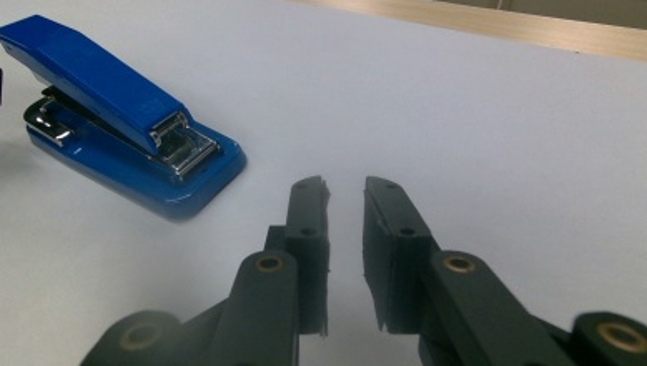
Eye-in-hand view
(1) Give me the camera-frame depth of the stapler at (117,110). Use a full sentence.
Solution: The distance between the lens and the stapler at (117,110) is 15.2 centimeters.
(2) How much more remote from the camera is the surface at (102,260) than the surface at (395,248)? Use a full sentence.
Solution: Measured from the camera, the surface at (102,260) sits behind the surface at (395,248) by 7.7 centimeters.
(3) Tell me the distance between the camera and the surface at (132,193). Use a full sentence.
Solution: The surface at (132,193) lies at roughly 16.5 centimeters from the camera.
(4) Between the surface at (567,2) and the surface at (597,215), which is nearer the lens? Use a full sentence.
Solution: Comparing the surface at (597,215) with the surface at (567,2), the nearer to the camera is the surface at (597,215).
